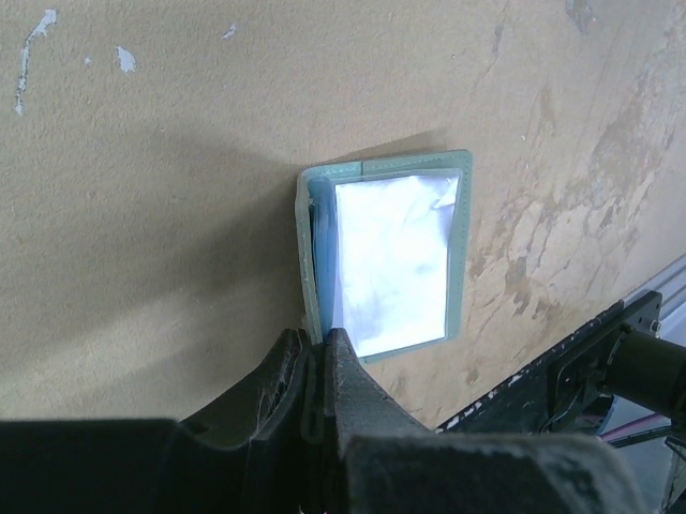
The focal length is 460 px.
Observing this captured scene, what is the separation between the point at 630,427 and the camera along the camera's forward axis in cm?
44.5

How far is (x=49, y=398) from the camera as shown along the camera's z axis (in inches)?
6.03

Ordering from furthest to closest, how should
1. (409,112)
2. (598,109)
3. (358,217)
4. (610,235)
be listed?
1. (610,235)
2. (598,109)
3. (409,112)
4. (358,217)

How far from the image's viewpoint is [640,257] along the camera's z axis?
44.7cm

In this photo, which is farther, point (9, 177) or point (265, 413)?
point (9, 177)

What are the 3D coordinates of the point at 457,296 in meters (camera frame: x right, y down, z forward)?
(0.059, 0.020, 0.239)

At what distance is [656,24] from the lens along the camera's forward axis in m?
0.346

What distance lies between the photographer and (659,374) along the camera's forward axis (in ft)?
1.241

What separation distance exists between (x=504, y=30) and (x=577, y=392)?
31.2cm

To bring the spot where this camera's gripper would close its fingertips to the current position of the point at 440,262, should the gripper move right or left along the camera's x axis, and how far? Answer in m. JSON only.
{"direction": "right", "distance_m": 0.055}

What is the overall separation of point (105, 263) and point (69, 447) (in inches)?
5.38

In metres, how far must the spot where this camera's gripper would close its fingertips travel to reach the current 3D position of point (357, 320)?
0.062

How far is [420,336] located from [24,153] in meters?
0.180

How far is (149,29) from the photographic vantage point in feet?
0.472

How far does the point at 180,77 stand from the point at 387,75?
0.093m

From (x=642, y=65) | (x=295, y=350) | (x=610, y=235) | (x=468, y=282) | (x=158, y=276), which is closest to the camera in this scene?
(x=295, y=350)

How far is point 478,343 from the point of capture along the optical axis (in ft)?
1.007

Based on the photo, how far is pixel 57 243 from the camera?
14.3cm

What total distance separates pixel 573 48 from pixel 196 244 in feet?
0.863

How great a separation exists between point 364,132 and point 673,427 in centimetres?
35.1

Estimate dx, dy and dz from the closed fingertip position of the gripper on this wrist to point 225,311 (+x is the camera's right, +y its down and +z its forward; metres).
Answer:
(-0.039, -0.005, 0.038)

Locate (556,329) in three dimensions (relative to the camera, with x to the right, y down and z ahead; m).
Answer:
(0.175, 0.059, 0.375)

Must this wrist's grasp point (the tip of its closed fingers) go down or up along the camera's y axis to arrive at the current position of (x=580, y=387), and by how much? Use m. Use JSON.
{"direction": "down", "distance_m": 0.089}

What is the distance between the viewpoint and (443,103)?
0.230 meters

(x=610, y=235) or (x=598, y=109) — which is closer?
(x=598, y=109)

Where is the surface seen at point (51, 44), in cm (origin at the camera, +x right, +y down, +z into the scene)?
(-8.3, -6.0, 13.0)

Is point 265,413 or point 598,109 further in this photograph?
point 598,109
